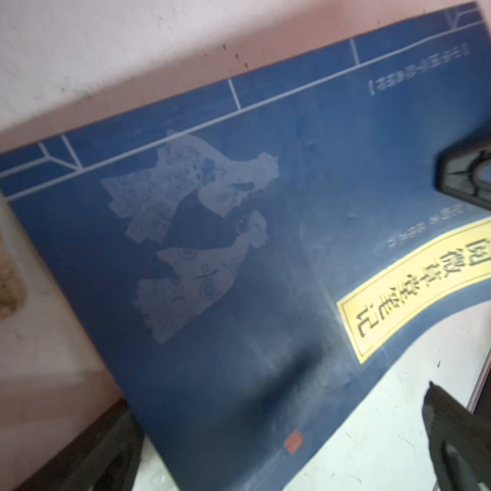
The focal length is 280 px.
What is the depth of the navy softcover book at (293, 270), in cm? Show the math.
Actual size ~ 13.2 cm
Opposite edges: (230, 78), (343, 420)
Size in the image = sqrt((343 - 230)**2 + (420 - 78)**2) = 360 px
Distance from the camera = focal length * actual size / size in the image = 280 * 13.2 / 360 = 10.3 cm
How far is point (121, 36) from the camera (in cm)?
9.2
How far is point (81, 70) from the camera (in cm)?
8.5
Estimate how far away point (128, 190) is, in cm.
8.5
